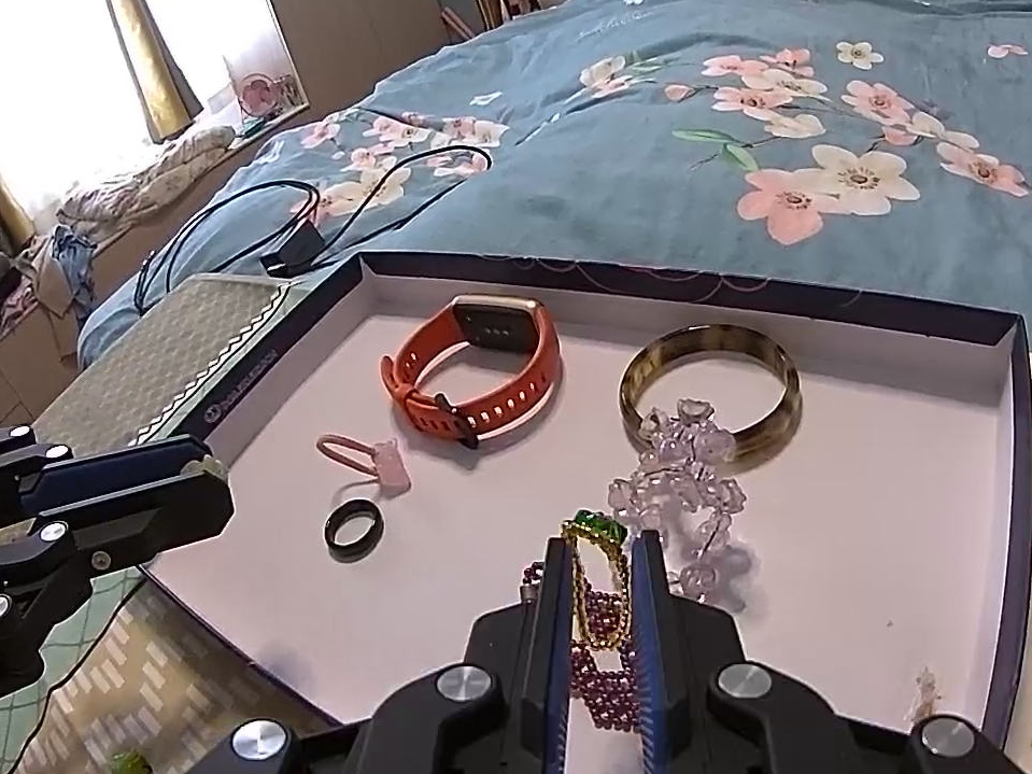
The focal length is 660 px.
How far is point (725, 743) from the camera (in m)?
0.07
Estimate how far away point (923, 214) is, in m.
0.41
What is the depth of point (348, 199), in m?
0.75
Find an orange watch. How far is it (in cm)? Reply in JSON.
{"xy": [488, 323], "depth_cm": 26.5}
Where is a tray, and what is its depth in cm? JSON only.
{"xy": [889, 532], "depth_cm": 17.6}
